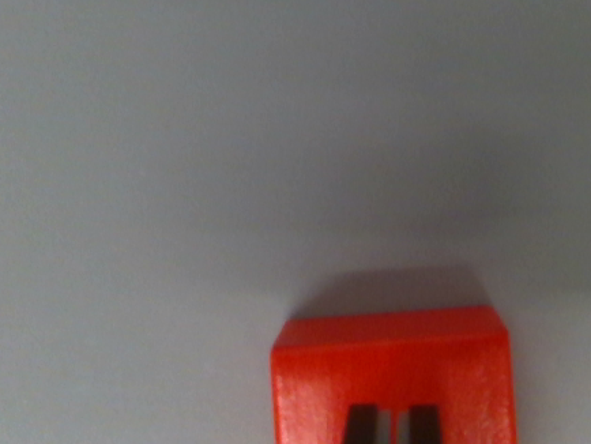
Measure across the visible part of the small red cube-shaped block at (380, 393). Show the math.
Real span ≈ 4.3 cm
Endpoints: (274, 400), (511, 386)
Span in the image = √((511 − 274)² + (400 − 386)²) = 237 px
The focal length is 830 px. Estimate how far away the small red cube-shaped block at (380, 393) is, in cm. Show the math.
Distance = focal length × real span ÷ span in the image = 830 × 4.3 ÷ 237 = 15.1 cm
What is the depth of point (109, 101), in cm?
16.8
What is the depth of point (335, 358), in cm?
15.1
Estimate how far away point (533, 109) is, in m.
0.17
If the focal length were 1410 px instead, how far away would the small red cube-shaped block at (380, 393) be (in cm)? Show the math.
Distance = focal length × real span ÷ span in the image = 1410 × 4.3 ÷ 237 = 25.6 cm
